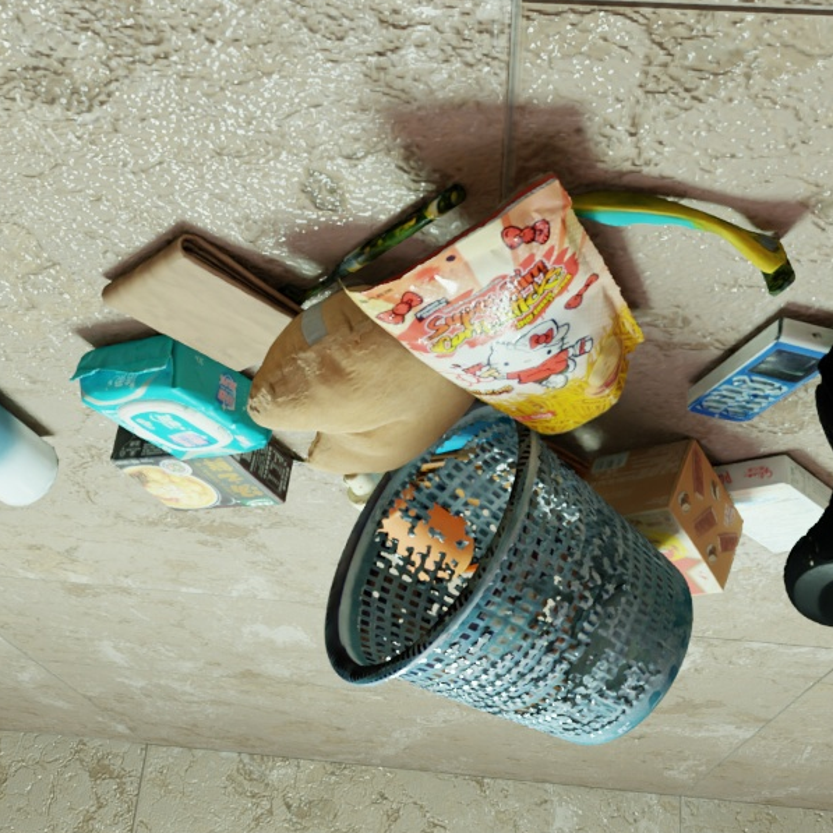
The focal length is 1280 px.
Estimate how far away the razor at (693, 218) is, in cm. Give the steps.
Edges: (576, 194), (793, 282)
Physical size across the line of sight: about 12.6 cm
Size in pixels = sqrt((793 - 576)^2 + (282 - 194)^2) = 234 px
Depth = focal length * physical size / size in pixels = 1280 * 12.6 / 234 = 68.9 cm
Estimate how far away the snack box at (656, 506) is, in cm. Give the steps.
Edges: (597, 458), (723, 589)
Physical size across the line of sight: about 14.2 cm
Size in pixels = sqrt((723 - 597)^2 + (589 - 458)^2) = 182 px
Depth = focal length * physical size / size in pixels = 1280 * 14.2 / 182 = 99.9 cm
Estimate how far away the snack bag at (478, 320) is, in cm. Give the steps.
Edges: (372, 320), (571, 199)
Physical size across the line of sight: about 13.3 cm
Size in pixels = sqrt((571 - 372)^2 + (320 - 199)^2) = 233 px
Depth = focal length * physical size / size in pixels = 1280 * 13.3 / 233 = 73.1 cm
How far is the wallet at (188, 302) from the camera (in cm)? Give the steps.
Edges: (110, 281), (264, 358)
Physical size across the line of sight: about 11.1 cm
Size in pixels = sqrt((264 - 110)^2 + (358 - 281)^2) = 172 px
Depth = focal length * physical size / size in pixels = 1280 * 11.1 / 172 = 82.6 cm
